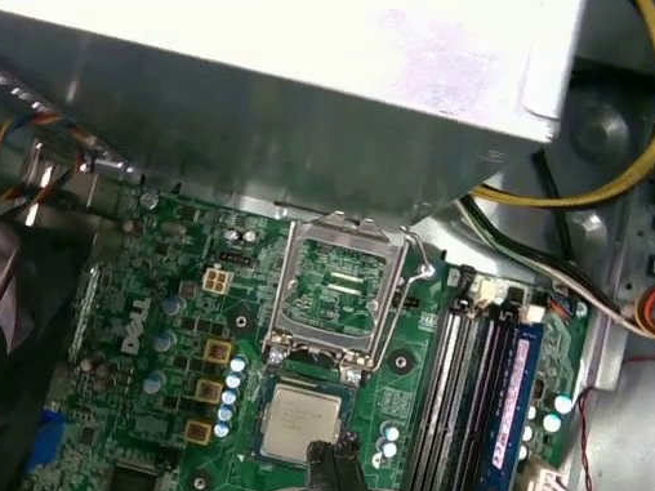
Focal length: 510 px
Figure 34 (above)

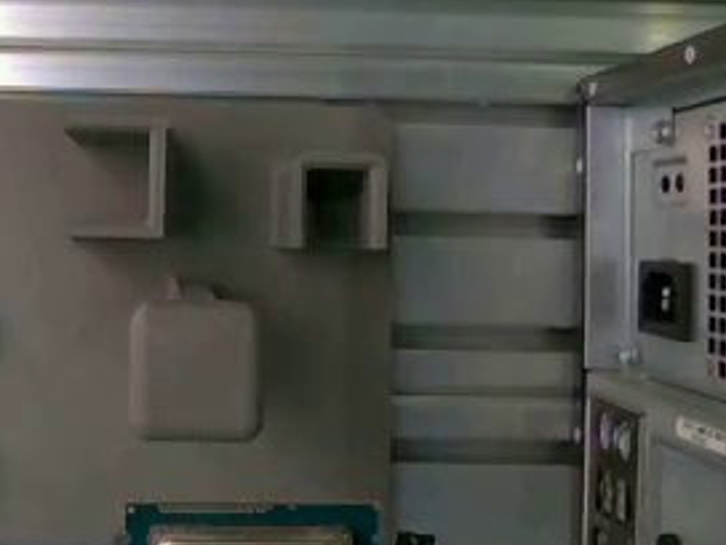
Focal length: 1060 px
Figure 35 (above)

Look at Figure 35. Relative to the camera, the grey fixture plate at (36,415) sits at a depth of 35.7 centimetres.
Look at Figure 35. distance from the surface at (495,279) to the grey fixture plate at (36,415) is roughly 16.8 centimetres
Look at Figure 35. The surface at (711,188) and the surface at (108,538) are 22.4 centimetres apart.
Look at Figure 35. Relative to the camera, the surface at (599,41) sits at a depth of 39.2 centimetres.
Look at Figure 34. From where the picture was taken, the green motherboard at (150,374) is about 22.4 centimetres away.
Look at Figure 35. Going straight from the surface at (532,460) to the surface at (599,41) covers 15.1 centimetres.
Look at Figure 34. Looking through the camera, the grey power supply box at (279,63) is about 9.7 centimetres away.
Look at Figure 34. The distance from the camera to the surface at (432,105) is 9.8 centimetres.
